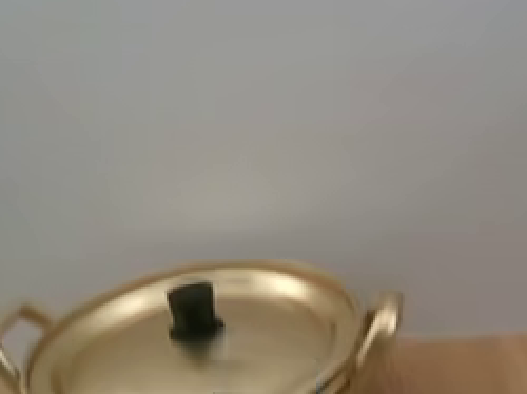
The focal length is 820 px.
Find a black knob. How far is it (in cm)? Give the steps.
Pixel: (197, 321)
Endpoints: (192, 283), (198, 341)
Span in pixels = sqrt((198 - 192)**2 + (341 - 283)**2) = 58 px
Actual span ~ 3.1 cm
Depth = focal length * actual span / span in pixels = 820 * 3.1 / 58 = 43.8 cm
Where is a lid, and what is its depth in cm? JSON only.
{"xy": [135, 367], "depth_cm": 41.7}
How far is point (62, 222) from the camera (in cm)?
50.0
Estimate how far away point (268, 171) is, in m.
0.488
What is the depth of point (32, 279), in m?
0.517
